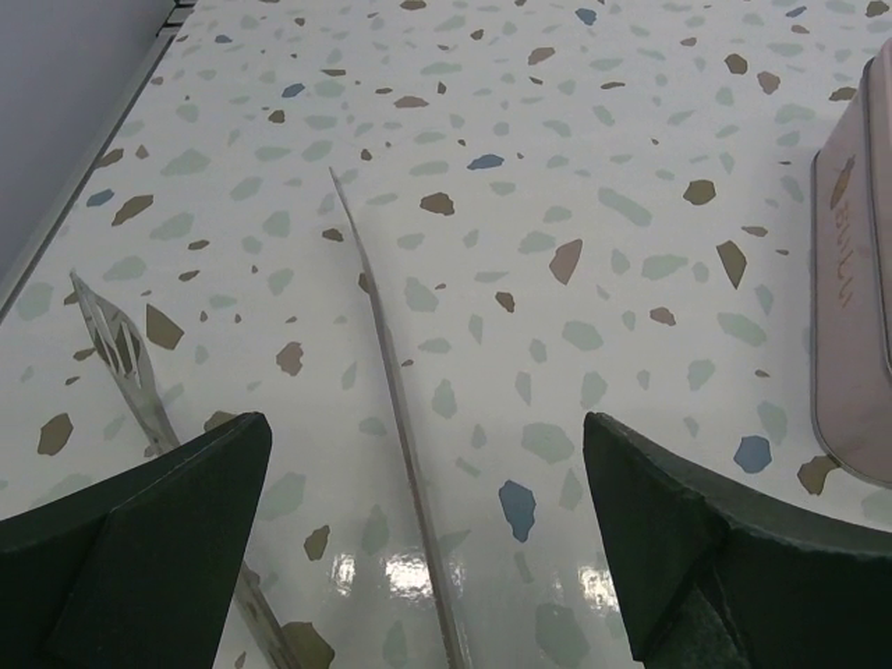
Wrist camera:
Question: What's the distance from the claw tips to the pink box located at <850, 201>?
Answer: 196 millimetres.

